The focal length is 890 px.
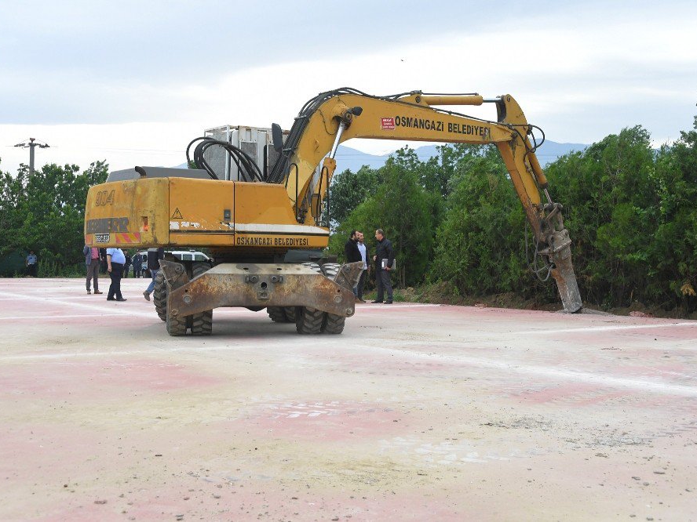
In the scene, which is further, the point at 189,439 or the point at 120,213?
the point at 120,213

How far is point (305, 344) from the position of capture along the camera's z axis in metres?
12.9

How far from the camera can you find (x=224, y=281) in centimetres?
1349

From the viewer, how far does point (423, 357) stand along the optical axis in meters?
11.4

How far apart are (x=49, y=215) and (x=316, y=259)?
116 ft

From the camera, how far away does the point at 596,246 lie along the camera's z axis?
20254mm

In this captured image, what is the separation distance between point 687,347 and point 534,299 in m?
9.05

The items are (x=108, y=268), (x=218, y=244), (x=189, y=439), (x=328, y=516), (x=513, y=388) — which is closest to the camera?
(x=328, y=516)

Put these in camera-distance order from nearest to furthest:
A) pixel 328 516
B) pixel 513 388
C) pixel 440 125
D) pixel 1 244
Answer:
1. pixel 328 516
2. pixel 513 388
3. pixel 440 125
4. pixel 1 244

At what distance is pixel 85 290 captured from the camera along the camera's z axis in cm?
3012

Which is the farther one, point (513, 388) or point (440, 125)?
point (440, 125)

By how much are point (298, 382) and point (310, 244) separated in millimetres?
5582

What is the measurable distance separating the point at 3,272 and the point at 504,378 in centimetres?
4144

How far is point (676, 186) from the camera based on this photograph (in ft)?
61.7

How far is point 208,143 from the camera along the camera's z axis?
14.6 m

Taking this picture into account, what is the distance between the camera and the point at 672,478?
216 inches

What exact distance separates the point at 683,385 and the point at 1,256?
4201 centimetres

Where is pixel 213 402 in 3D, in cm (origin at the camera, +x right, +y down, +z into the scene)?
(-120, 126, 792)

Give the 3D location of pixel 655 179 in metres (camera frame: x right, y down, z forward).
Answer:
(6.72, -1.79, 19.29)

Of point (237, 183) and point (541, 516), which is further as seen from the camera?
point (237, 183)

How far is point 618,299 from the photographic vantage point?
20.5 m

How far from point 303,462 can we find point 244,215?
27.9ft

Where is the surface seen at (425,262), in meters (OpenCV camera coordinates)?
(2.30, 0.03, 26.55)
